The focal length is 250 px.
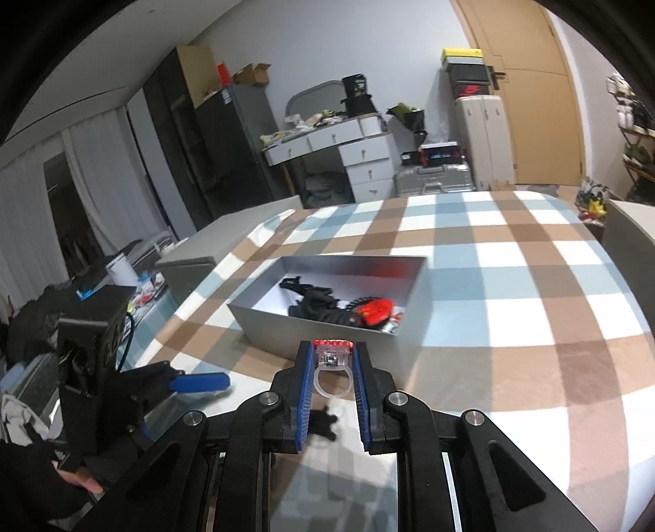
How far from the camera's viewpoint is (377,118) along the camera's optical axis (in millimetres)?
1439

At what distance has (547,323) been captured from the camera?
0.563 feet

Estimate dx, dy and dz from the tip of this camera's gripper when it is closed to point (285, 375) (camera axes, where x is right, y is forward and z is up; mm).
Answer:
(-21, -33, 0)

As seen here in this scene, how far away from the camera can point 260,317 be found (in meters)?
0.220

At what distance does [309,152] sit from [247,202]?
79.6 centimetres

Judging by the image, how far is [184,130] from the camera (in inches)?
75.26

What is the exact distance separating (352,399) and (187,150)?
111.20 inches

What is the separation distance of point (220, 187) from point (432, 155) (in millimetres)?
1974

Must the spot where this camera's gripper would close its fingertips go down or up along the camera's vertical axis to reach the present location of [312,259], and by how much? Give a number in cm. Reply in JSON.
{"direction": "up", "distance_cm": 6.4}

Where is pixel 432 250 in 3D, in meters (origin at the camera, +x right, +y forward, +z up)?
(0.139, 0.337, 0.048)

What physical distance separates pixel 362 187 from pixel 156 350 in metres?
1.677

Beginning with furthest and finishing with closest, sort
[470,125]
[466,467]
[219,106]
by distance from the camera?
1. [219,106]
2. [470,125]
3. [466,467]

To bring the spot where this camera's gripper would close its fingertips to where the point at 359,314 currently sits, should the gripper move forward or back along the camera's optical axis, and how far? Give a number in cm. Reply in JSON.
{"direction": "forward", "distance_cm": 8.2}

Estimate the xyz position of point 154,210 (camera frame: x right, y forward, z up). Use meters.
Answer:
(-2.392, 2.653, 0.992)

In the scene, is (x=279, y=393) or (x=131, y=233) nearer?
(x=279, y=393)

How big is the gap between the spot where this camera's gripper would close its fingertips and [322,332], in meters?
0.056

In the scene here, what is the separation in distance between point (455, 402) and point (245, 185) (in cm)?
225.4

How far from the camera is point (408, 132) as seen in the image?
1.664 meters

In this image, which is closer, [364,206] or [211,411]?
[211,411]

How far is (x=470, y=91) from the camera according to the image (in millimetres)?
1069

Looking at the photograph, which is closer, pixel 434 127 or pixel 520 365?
pixel 520 365

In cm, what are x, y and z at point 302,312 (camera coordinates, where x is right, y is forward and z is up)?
(-3.0, 23.9, -2.6)

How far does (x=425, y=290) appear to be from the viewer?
0.668 ft

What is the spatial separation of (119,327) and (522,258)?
428mm

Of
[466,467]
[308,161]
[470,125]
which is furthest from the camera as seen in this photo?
[308,161]

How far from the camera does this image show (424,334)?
0.214 meters

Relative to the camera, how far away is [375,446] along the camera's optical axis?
6.6cm
